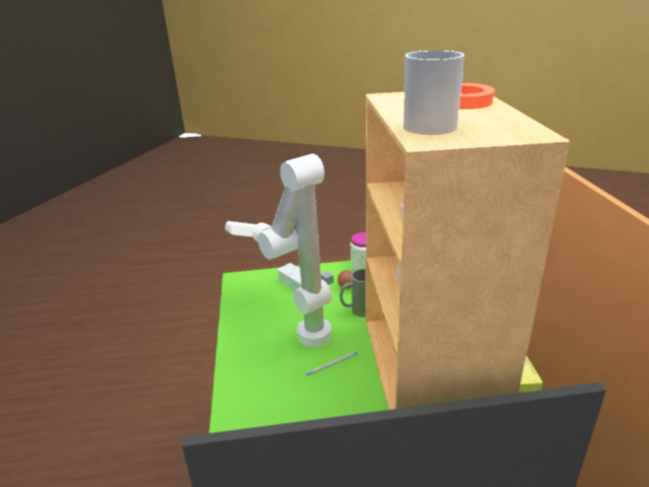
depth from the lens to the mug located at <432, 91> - 76.4 cm.
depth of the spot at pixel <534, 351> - 181.2 cm.
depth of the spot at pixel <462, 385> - 96.7 cm.
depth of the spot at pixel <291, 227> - 112.8 cm.
